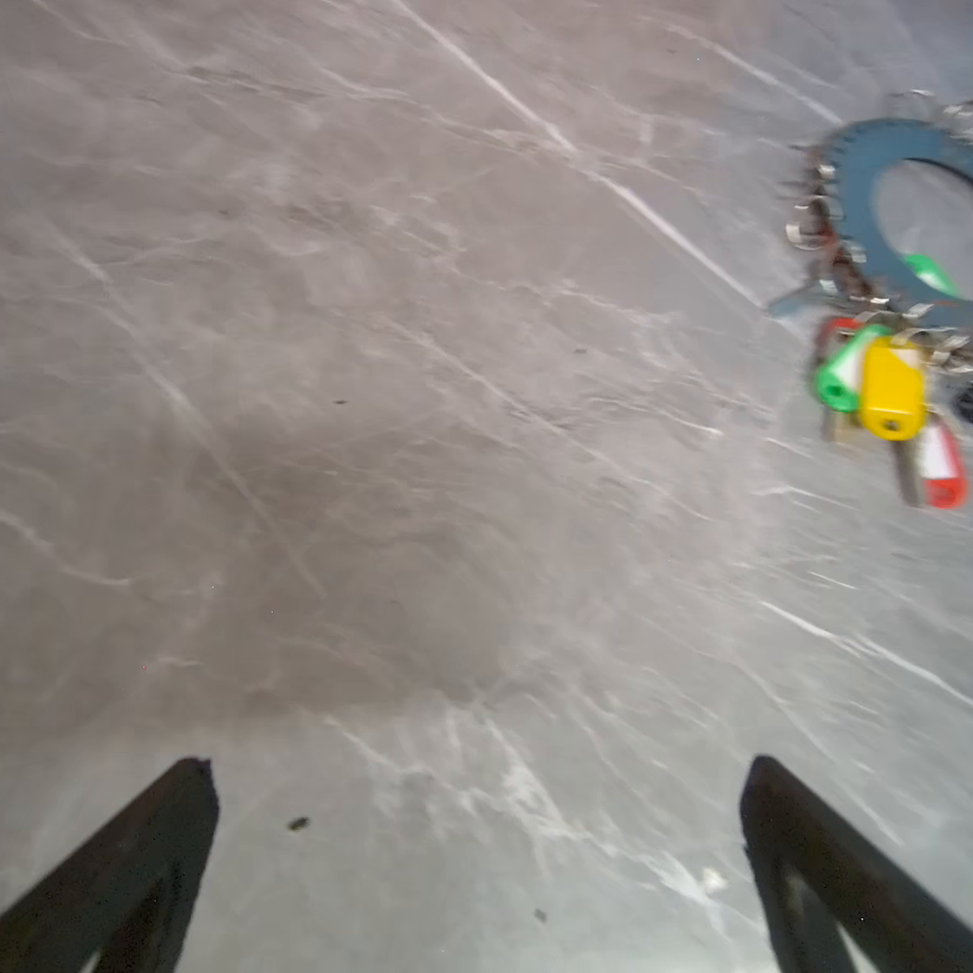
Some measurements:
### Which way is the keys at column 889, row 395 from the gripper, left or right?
right

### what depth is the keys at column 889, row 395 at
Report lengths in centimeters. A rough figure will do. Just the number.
23

